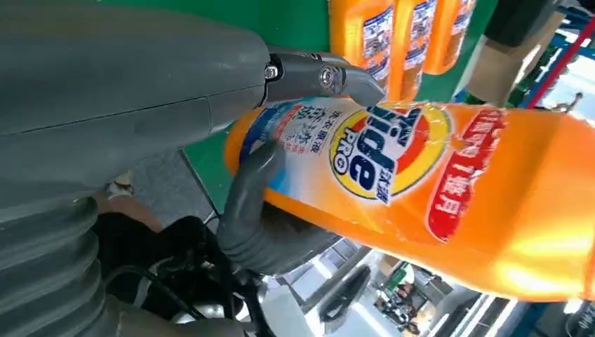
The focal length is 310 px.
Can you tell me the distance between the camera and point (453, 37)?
46.6 centimetres

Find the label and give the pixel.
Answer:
(364, 150)
